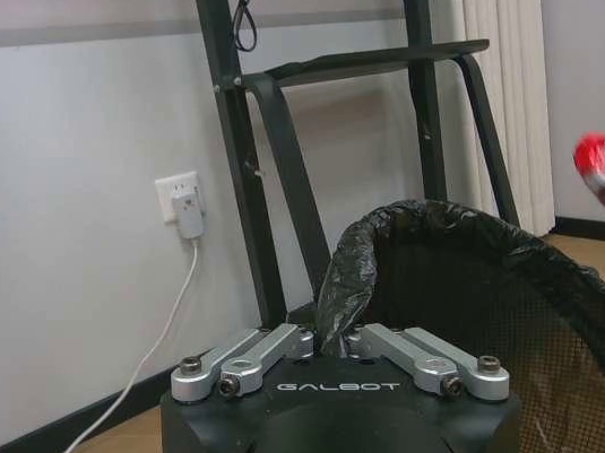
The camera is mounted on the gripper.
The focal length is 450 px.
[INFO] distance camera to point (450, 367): 5.1 in
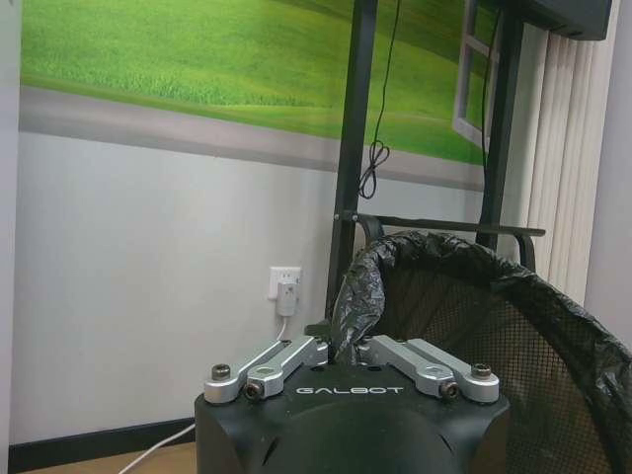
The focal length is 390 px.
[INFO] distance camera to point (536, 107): 45.8 in
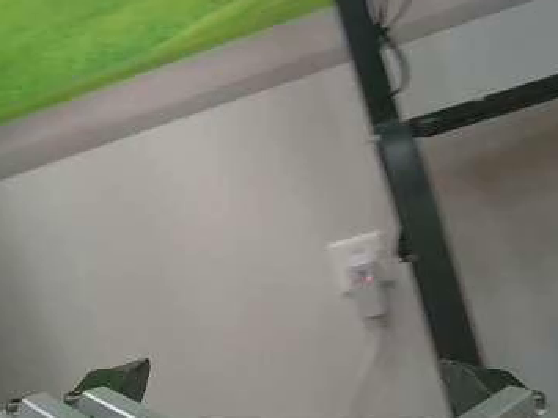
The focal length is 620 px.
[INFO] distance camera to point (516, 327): 37.6 in
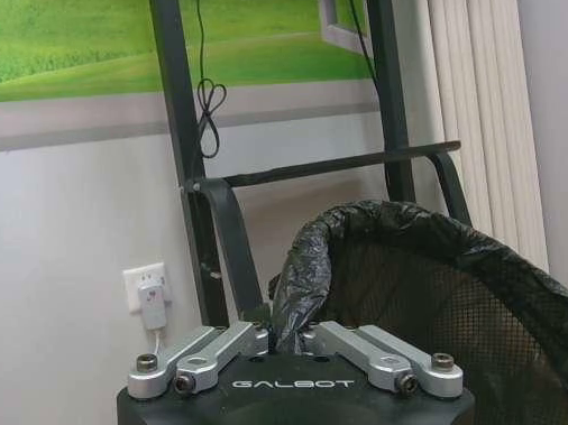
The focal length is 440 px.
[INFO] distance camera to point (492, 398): 11.2 in
